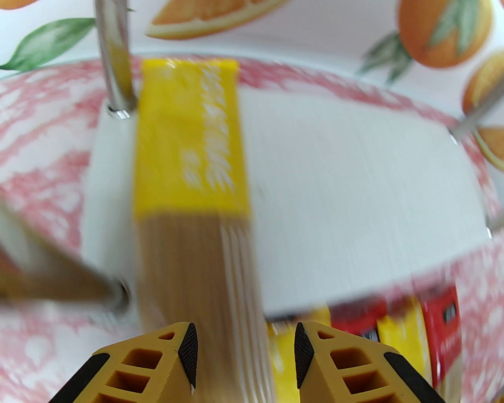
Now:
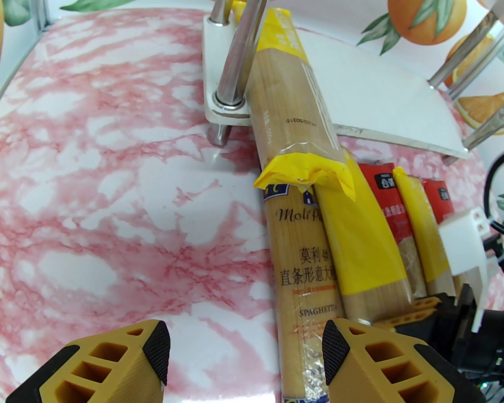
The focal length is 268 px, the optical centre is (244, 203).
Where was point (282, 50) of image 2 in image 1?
[178, 202]
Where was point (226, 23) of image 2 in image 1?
[131, 109]
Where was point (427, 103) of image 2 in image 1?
[448, 178]
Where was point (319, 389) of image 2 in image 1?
out of view
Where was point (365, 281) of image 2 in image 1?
out of view
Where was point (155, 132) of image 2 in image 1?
hidden
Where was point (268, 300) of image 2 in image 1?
out of view
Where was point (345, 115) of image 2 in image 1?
[305, 282]
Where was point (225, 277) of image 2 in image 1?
out of view
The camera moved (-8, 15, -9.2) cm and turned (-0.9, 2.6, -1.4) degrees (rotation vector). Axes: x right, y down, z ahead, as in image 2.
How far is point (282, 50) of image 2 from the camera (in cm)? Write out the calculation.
Match in image 1: (178, 202)
Lens distortion: too large to triangulate
Depth by eye: about 23.3 cm
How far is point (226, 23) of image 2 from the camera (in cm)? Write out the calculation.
Match in image 1: (131, 109)
Lens distortion: too large to triangulate
Depth by eye: about 28.8 cm
